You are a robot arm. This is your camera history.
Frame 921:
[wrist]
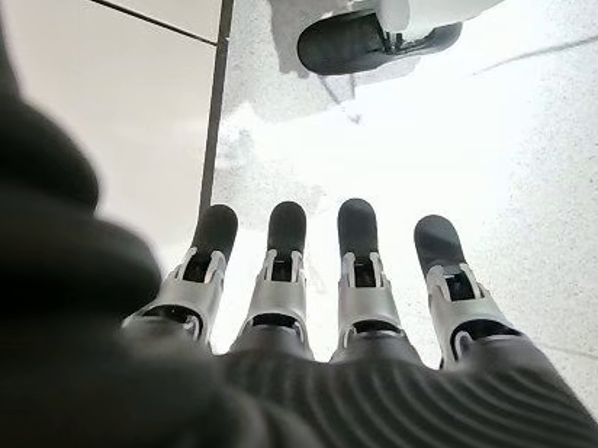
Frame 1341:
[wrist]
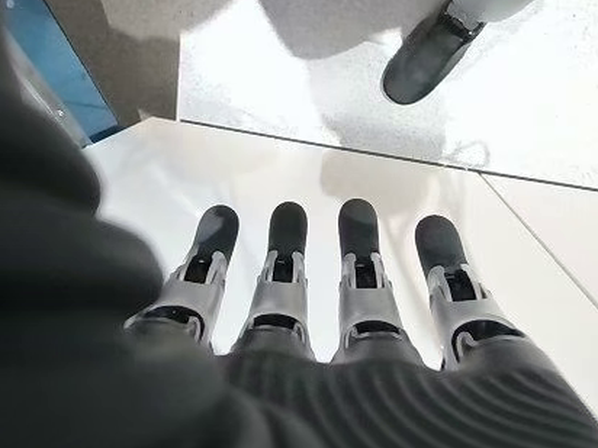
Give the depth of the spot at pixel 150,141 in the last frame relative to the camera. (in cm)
44.1 cm

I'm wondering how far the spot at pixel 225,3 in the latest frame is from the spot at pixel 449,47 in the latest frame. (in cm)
27.8 cm

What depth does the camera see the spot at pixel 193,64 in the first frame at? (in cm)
42.1 cm

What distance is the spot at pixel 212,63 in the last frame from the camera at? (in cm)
57.1 cm

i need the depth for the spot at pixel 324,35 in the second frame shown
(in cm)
54.7 cm

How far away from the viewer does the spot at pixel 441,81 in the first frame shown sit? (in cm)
51.4 cm

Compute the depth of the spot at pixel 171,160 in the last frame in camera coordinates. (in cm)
40.3 cm

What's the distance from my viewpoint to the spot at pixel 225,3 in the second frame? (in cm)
54.4 cm

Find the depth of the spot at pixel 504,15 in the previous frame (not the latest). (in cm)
49.1 cm

